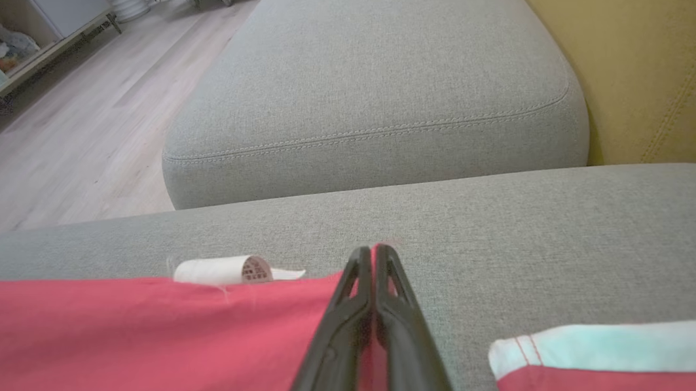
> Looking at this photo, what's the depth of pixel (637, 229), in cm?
17.7 centimeters
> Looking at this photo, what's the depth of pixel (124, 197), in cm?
102.3 centimeters
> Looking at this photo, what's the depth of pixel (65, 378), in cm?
15.2 centimeters
